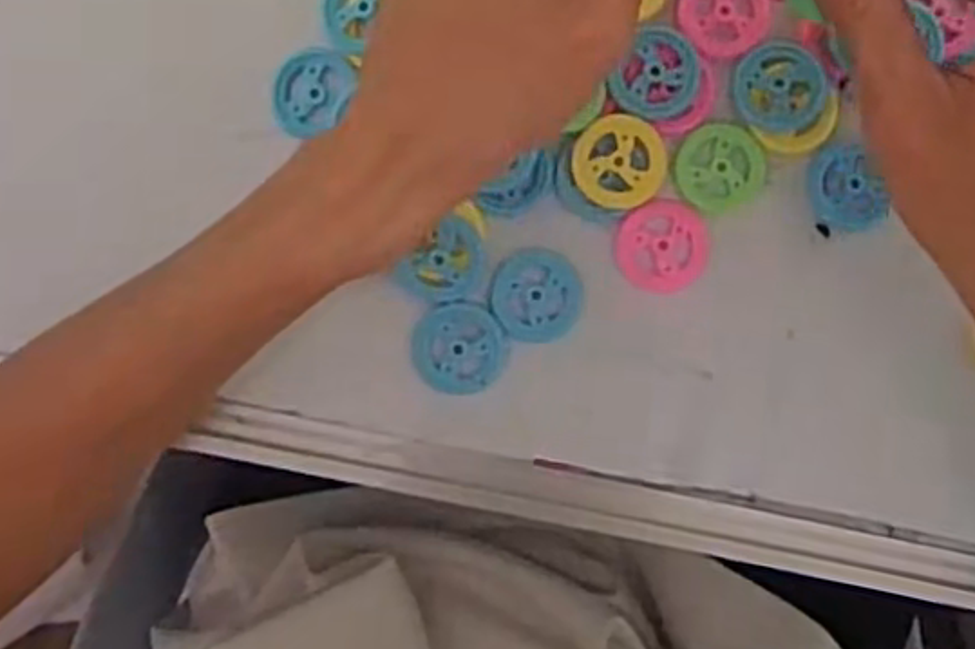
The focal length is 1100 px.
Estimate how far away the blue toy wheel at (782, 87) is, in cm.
35.6
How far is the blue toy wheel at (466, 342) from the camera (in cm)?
36.0
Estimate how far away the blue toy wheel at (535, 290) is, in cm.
36.0
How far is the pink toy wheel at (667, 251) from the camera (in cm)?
36.0
